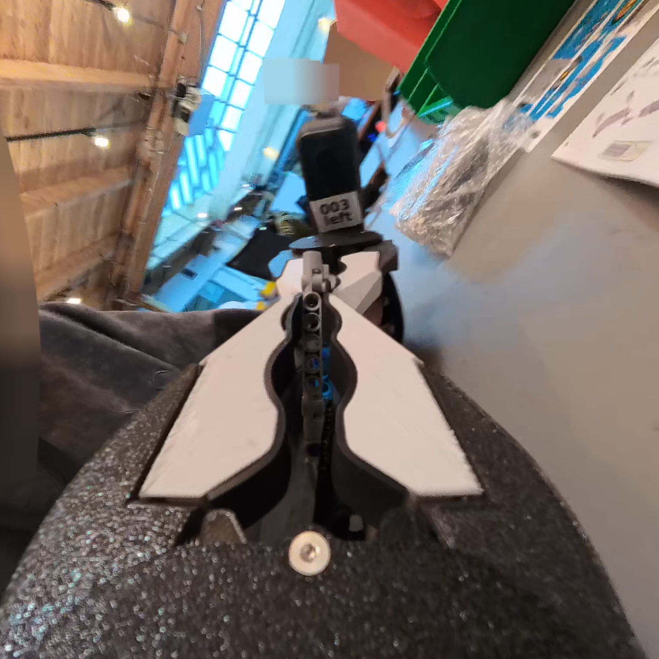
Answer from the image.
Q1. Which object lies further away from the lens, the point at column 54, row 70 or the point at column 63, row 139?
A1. the point at column 63, row 139

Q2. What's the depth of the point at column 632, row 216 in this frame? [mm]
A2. about 175 mm

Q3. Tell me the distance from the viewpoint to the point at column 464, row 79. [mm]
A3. about 400 mm

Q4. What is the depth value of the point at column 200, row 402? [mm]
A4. about 81 mm

